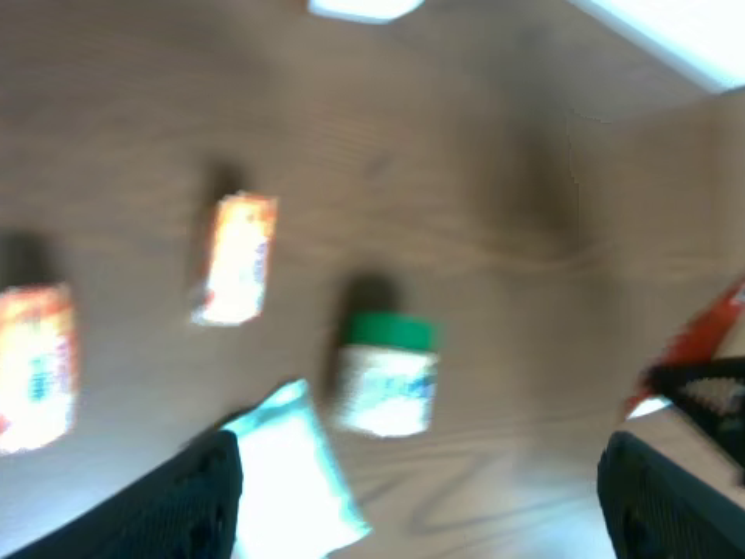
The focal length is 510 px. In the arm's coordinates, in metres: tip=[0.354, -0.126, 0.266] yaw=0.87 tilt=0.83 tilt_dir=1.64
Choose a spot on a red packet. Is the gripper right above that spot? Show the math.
Red packet: at (31, 351)
Going straight down, the gripper lands at: (137, 360)
Gap right in the picture ≈ -0.055 m
Gap up in the picture ≈ 0.009 m
Picture right, in the arm's axes = (cos(yaw), sin(yaw)) = (cos(0.87), sin(0.87)) = (0.645, 0.764)
Picture up, in the arm's axes = (-sin(yaw), cos(yaw)) = (-0.764, 0.645)
Move = gap right * picture right + gap up * picture up = -0.055 * (0.645, 0.764) + 0.009 * (-0.764, 0.645) = (-0.042, -0.036) m
Target = tip + move = (0.354, -0.126) + (-0.042, -0.036) = (0.312, -0.162) m
Distance to move = sqrt((-0.042)^2 + (-0.036)^2) = 0.055 m
Lined up (within 0.02 m)? 0.055 >= 0.02, so no
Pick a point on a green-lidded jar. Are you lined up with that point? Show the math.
Green-lidded jar: at (390, 350)
Going straight down, the gripper lands at: (137, 360)
Gap right in the picture ≈ 0.147 m
Gap up in the picture ≈ 0.005 m
Picture right, in the arm's axes = (cos(yaw), sin(yaw)) = (cos(0.87), sin(0.87)) = (0.645, 0.764)
Picture up, in the arm's axes = (-sin(yaw), cos(yaw)) = (-0.764, 0.645)
Move = gap right * picture right + gap up * picture up = 0.147 * (0.645, 0.764) + 0.005 * (-0.764, 0.645) = (0.091, 0.116) m
Target = tip + move = (0.354, -0.126) + (0.091, 0.116) = (0.445, -0.010) m
Distance to move = sqrt(0.091^2 + 0.116^2) = 0.147 m
Lined up (within 0.02 m)? 0.147 >= 0.02, so no
